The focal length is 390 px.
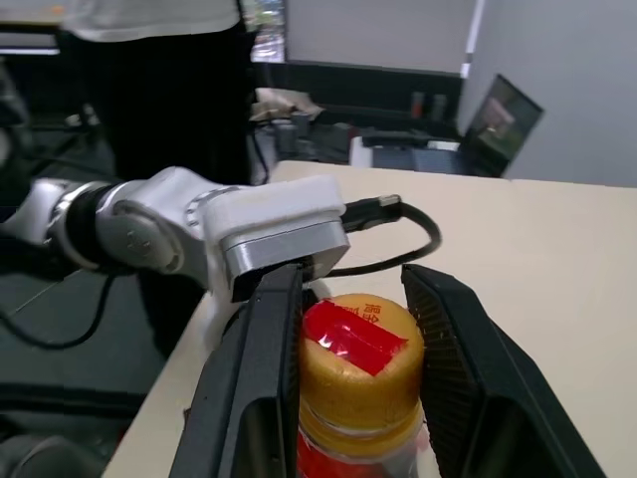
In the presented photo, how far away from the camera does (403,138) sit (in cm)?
105.3

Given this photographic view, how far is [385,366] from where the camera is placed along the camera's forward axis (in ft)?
0.24

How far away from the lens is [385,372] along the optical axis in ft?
0.24

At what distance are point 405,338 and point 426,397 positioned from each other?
0.045 feet

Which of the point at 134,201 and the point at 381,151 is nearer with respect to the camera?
the point at 134,201

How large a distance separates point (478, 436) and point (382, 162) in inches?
37.49

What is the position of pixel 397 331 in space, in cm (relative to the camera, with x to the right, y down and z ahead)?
(1.7, 1.9, 8.1)

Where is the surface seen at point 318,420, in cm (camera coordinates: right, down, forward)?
(0.1, 4.1, 8.7)

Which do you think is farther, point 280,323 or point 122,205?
point 122,205

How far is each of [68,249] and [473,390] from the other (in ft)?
0.89

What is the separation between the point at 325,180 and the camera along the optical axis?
147 millimetres

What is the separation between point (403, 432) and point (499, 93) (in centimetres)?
104.2

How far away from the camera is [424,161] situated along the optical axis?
990 millimetres

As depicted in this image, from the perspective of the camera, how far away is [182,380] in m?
0.30

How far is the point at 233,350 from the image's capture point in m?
0.07

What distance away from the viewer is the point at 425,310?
84 millimetres

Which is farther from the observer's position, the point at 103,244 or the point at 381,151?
the point at 381,151

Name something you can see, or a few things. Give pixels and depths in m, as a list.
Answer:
- red sticker (353, 334): 0.080 m
